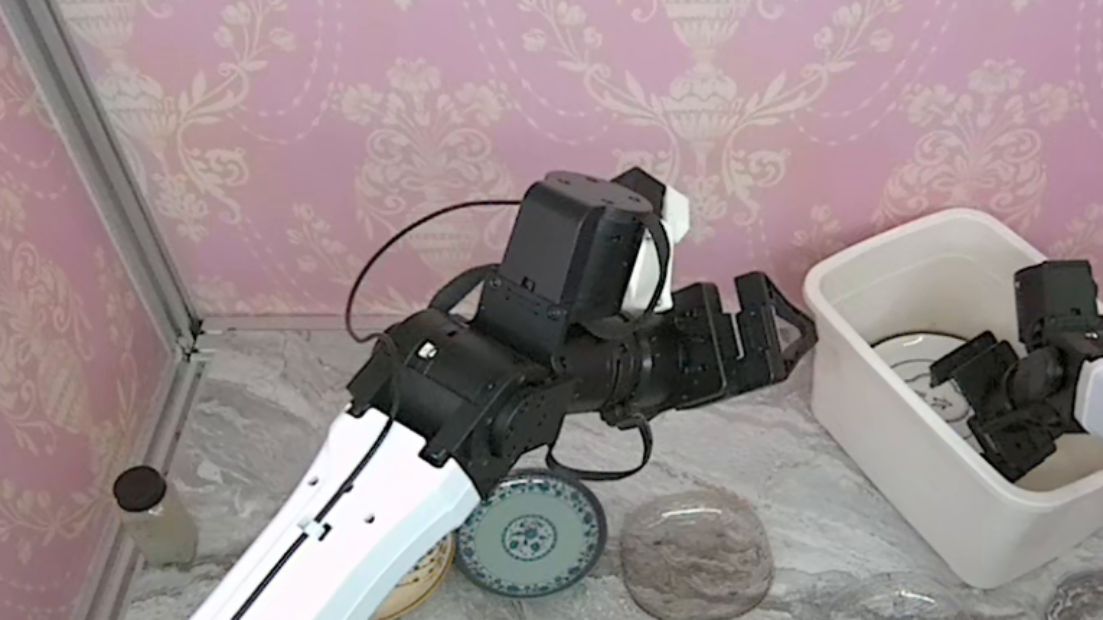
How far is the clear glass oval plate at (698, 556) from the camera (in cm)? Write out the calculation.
Endpoints: (620, 556), (777, 556)
Real size ≈ 15.3 cm
Size in the image = 777 - 620 = 157 px
Focal length ≈ 1070 px
Depth = focal length · real size / size in the image = 1070 · 15.3 / 157 = 104.3 cm
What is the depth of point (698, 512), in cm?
107.5
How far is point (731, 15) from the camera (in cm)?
98.3
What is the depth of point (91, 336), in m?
1.092
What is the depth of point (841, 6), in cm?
97.6
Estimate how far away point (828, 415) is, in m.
1.143
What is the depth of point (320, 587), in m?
0.455
